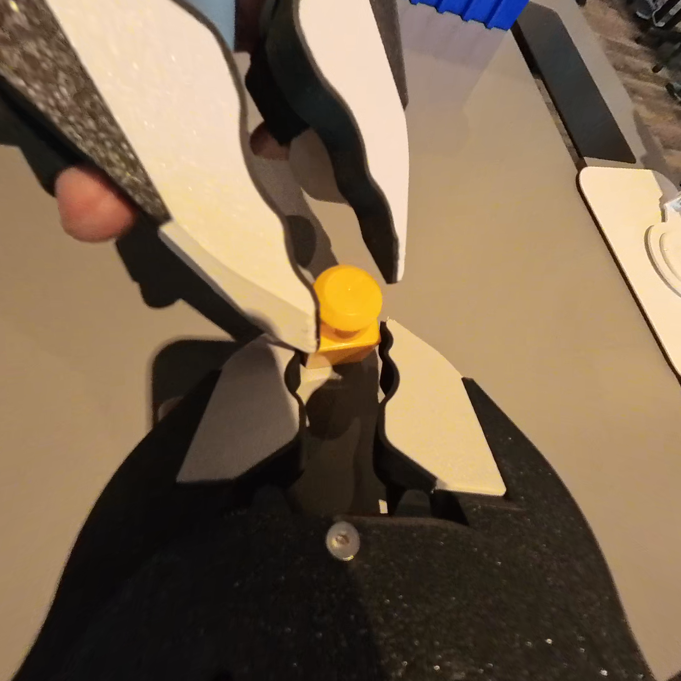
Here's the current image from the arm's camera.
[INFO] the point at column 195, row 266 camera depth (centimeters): 7.0
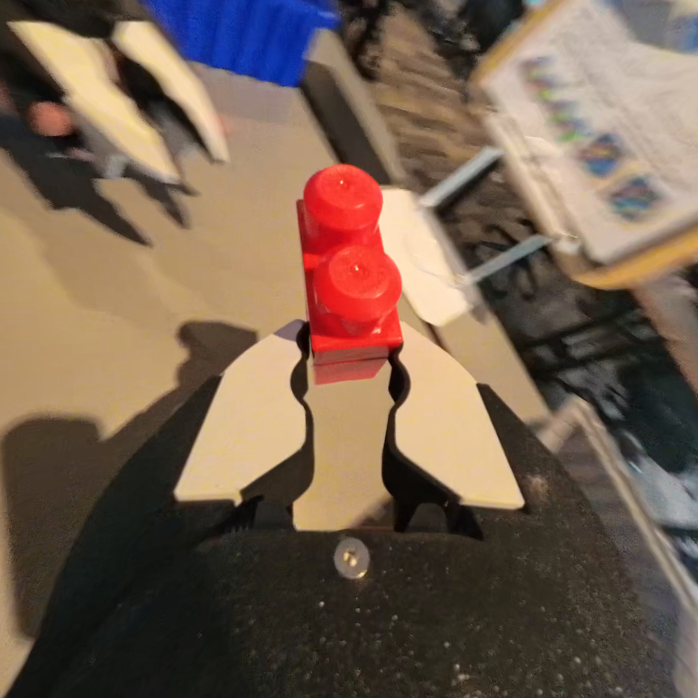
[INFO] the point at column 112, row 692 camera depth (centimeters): 3.8
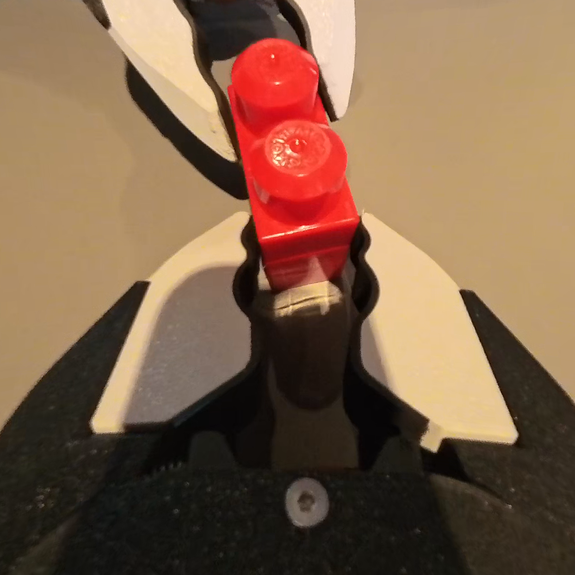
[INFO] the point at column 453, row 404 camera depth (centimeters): 6.9
